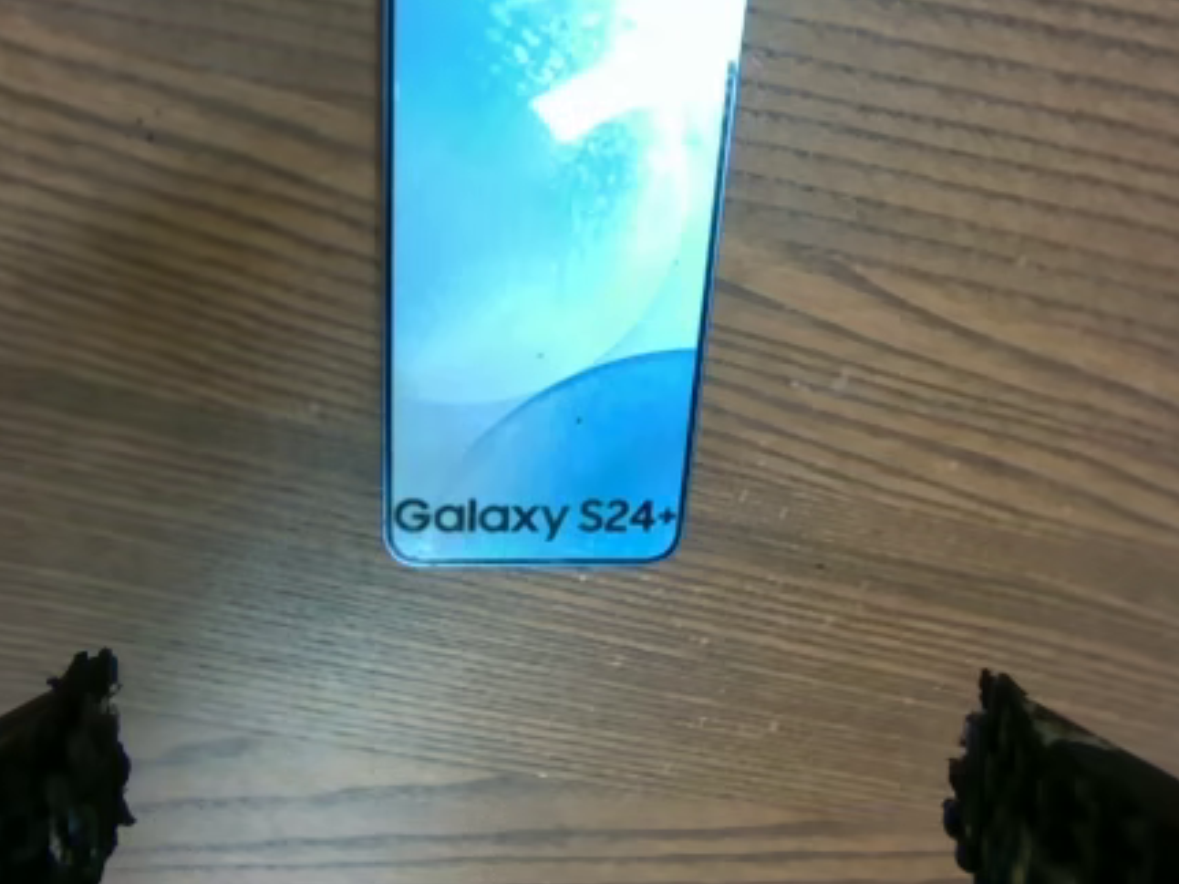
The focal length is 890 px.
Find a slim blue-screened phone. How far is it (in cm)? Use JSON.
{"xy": [564, 26], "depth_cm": 18.5}
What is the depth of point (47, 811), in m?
0.083
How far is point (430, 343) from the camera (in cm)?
20.3
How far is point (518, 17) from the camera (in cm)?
18.3
